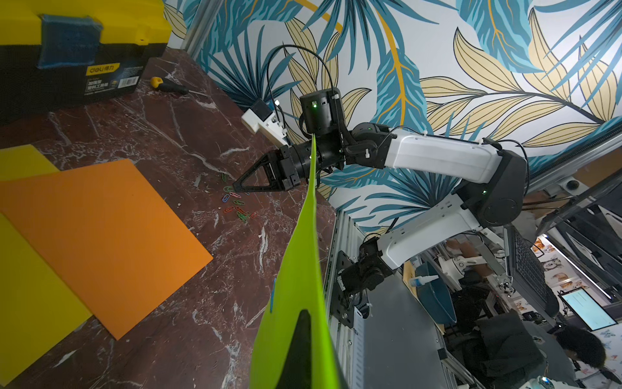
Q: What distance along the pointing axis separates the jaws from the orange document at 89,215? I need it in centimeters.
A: 18.1
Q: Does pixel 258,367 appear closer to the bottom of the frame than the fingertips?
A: yes
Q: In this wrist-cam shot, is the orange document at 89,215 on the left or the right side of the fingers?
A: left
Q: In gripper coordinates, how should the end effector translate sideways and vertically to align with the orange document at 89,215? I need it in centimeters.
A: 29.0 left and 6.5 down
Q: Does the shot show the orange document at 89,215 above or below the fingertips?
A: above
